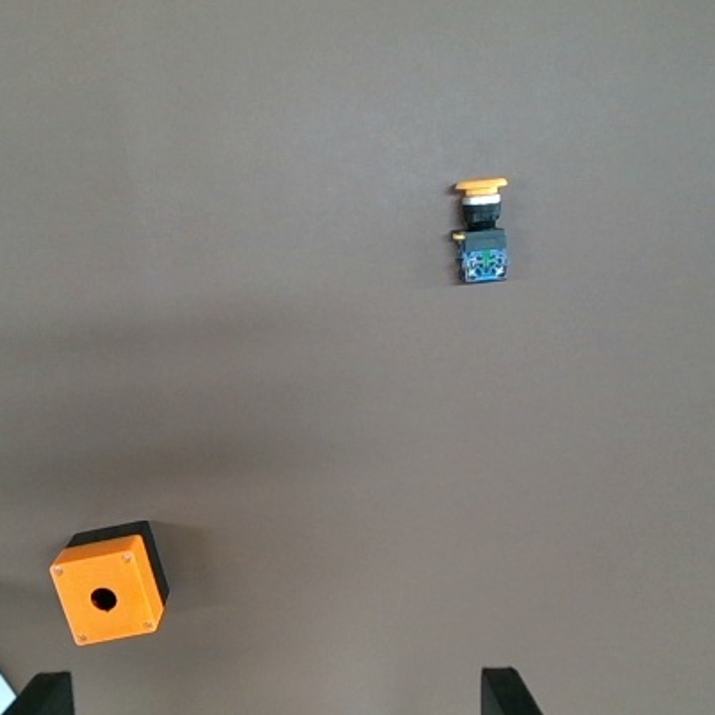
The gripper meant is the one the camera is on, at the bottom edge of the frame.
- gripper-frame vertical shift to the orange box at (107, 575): Down 10.6cm
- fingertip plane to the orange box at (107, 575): 39.7cm
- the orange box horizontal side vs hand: Left
